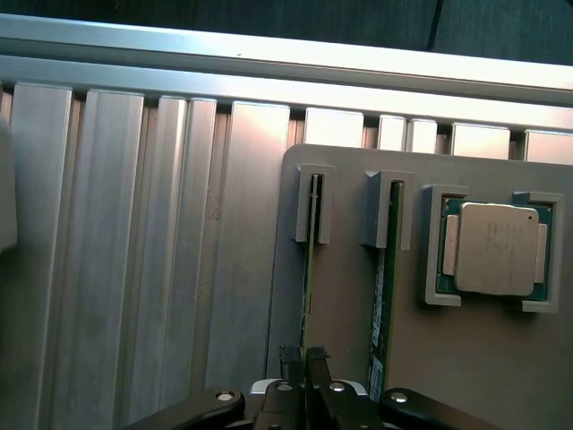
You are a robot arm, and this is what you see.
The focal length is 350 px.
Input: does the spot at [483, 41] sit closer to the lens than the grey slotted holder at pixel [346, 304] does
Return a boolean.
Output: False
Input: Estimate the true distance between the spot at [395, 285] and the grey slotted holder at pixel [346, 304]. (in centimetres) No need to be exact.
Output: 3 cm
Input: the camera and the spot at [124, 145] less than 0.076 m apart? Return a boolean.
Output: False
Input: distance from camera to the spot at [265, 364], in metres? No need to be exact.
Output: 0.18 m
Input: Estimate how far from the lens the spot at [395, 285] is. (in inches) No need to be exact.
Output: 6 in
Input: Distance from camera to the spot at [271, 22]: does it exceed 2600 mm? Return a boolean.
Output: False
